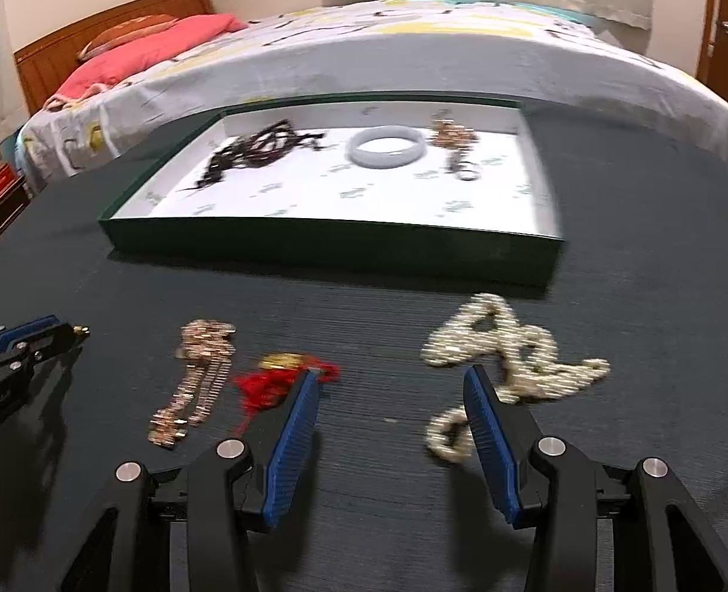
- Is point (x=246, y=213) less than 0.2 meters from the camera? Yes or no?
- no
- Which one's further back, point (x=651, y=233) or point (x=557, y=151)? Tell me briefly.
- I'd go with point (x=557, y=151).
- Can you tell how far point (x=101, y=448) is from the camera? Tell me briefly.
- Maybe 0.143 meters.
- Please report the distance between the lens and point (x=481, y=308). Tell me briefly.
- I'd say 0.170 meters.
